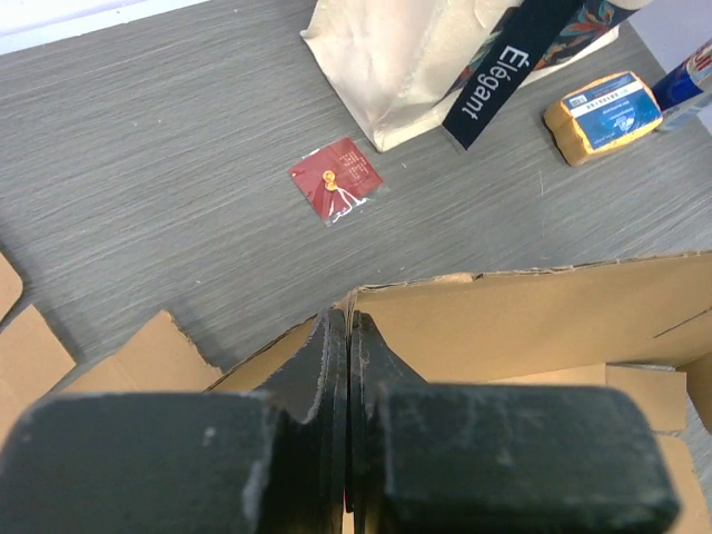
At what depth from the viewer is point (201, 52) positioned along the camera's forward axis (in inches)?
16.40

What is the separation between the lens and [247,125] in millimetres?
405

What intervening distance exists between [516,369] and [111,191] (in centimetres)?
35.8

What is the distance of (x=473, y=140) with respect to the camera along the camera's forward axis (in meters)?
0.417

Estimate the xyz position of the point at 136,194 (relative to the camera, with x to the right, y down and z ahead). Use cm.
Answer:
(-18.8, -6.4, 37.0)

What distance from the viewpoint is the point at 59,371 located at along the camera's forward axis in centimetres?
30.8

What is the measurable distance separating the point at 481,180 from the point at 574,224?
105mm

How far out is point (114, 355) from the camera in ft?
1.087

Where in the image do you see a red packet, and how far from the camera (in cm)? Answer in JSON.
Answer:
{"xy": [336, 181], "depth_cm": 39.8}

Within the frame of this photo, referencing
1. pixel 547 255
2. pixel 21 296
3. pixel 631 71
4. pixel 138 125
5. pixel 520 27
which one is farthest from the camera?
pixel 631 71

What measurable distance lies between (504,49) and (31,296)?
407 mm

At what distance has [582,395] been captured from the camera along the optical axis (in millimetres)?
34

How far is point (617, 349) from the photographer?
31.8cm

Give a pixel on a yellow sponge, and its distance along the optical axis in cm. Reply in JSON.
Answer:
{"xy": [601, 111], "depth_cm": 43.6}

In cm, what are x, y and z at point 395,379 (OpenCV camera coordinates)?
(0.8, 2.2, 8.8)

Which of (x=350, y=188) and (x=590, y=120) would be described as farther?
(x=590, y=120)

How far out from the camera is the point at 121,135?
38.2 cm

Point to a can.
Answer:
(695, 72)

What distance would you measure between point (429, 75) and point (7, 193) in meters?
0.356

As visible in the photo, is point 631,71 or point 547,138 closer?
point 547,138
